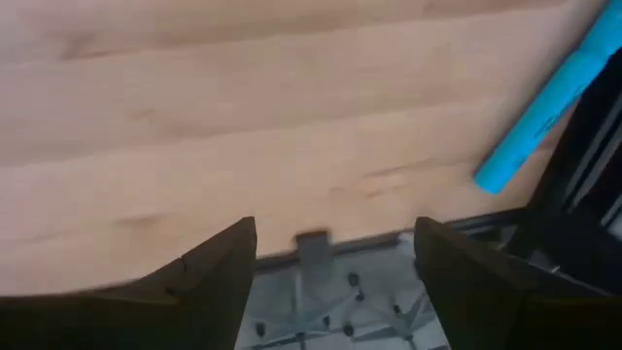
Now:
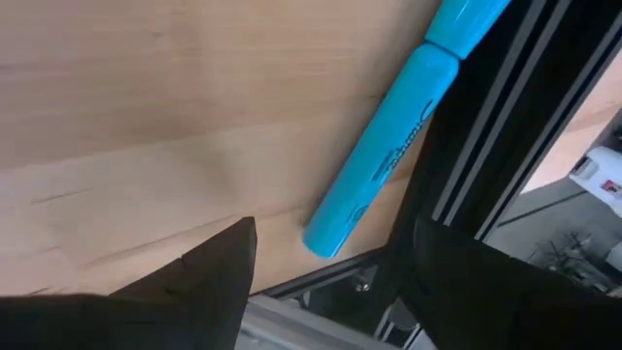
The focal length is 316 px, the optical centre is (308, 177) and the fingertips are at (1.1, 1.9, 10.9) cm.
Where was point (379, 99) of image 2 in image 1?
[540, 86]
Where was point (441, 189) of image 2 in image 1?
[584, 152]
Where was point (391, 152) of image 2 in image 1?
[550, 118]
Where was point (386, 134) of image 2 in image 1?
[547, 107]
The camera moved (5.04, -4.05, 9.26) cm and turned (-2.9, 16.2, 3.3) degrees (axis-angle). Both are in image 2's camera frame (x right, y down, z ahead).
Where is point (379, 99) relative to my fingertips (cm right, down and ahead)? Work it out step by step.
Match in image 1: (540, 86)
Lens distortion: too large to triangulate
Estimated depth: about 11.9 cm
Right of the camera = (x - centre x) * depth / focal length = (379 - 308) * 11.9 / 316 = 2.7 cm
Down from the camera = (y - centre y) * depth / focal length = (99 - 177) * 11.9 / 316 = -2.9 cm
From the fingertips = (right, down, depth) - fingertips = (2.7, -2.9, 11.9) - (1.1, 1.9, 10.9) = (1.6, -4.8, 1.0) cm
Between the fingers? no
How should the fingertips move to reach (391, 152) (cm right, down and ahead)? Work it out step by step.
Match in image 1: (550, 118)
Lens distortion: small
Corrected for the turn = (550, 118) rotated by (2.9, -16.2, -3.3) degrees = (429, 102)
Disparity in y = 102 - 152 = -50 px
Pixels from centre = 102 - 177 = -75 px
Depth = (focal length * move down - pixels from centre * move ahead) / disparity = (316 * (-4.05) - (-75) * 9.26) / (-50) = (-1279.8 - (-694.5)) / (-50) = -585.3 / (-50) = 11.7 cm
Right of the camera = (x - centre x) * depth / focal length = (391 - 308) * 11.7 / 316 = 3.1 cm
Down from the camera = (y - centre y) * depth / focal length = (152 - 177) * 11.7 / 316 = -0.9 cm
From the fingertips = (right, down, depth) - fingertips = (3.1, -0.9, 11.7) - (1.1, 1.9, 10.9) = (2.0, -2.8, 0.8) cm
Between the fingers? no
